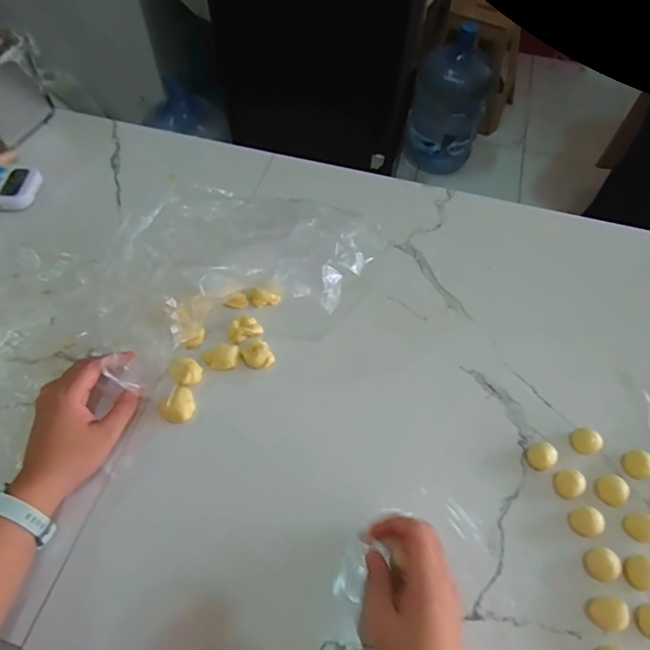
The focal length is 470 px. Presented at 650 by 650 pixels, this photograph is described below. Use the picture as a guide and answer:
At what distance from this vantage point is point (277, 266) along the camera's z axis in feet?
1.465

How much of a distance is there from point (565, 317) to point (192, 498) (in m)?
0.433

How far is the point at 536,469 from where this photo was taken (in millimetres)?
432

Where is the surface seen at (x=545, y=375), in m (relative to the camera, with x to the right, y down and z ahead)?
(0.228, 0.053, 0.483)

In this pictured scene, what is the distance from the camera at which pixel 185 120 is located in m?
1.329

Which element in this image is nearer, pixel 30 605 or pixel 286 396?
pixel 30 605

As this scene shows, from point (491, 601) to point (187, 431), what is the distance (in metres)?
0.307

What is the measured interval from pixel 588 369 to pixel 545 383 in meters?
0.052

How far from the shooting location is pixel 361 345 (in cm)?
50.8

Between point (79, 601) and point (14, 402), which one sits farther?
point (14, 402)

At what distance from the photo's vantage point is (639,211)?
4.009 ft

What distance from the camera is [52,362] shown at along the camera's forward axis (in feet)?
1.586

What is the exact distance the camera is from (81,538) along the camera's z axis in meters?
0.402

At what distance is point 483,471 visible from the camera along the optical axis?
44.7 cm

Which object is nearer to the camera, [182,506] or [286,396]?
[182,506]

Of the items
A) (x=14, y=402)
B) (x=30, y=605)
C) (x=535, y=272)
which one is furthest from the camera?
(x=535, y=272)

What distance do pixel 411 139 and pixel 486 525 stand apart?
1.567m

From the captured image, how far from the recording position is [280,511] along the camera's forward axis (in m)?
0.460

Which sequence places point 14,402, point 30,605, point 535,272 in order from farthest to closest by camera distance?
point 535,272, point 14,402, point 30,605

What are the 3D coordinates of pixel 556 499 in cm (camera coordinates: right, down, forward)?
(21.1, 15.9, 42.5)

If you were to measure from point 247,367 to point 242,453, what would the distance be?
8.7 cm

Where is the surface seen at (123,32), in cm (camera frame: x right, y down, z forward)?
(-61.9, -89.8, 143.4)

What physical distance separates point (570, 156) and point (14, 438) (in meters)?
1.998
